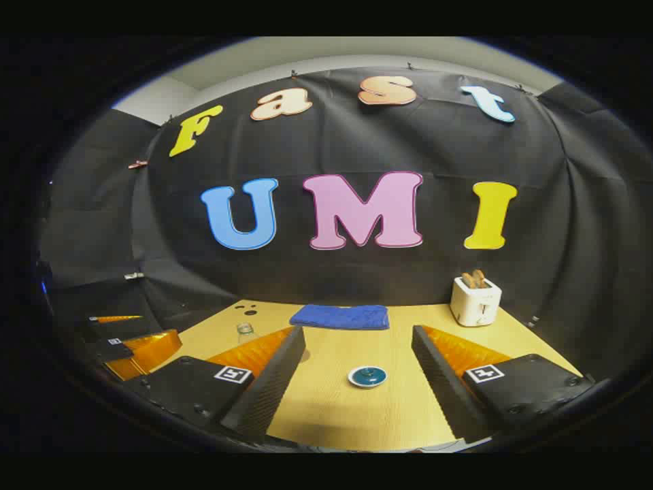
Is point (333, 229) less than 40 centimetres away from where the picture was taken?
no
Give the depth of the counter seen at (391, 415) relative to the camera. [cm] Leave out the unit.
27
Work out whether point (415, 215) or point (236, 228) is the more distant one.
point (236, 228)
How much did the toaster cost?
Can't tell from a photo.
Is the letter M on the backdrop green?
No, it's pink.
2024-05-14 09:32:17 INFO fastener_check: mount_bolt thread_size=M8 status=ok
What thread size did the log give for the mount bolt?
The log gives the mount bolt thread size as M8.
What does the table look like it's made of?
It looks like light-colored wood or a wood-look laminate.
